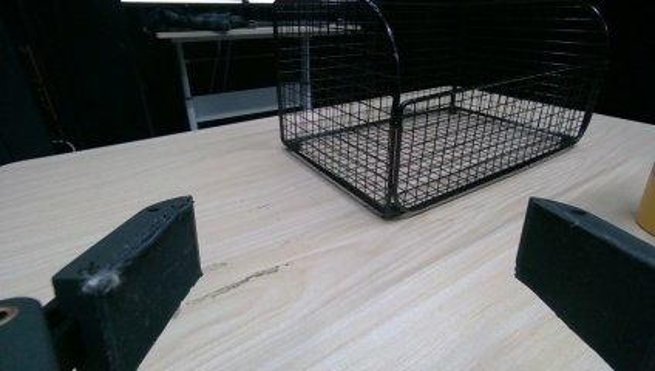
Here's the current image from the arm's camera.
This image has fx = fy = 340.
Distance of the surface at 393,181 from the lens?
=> approximately 260 millimetres
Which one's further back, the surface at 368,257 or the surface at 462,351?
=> the surface at 368,257
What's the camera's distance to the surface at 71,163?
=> approximately 388 millimetres
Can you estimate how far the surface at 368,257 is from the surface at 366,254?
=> approximately 3 millimetres
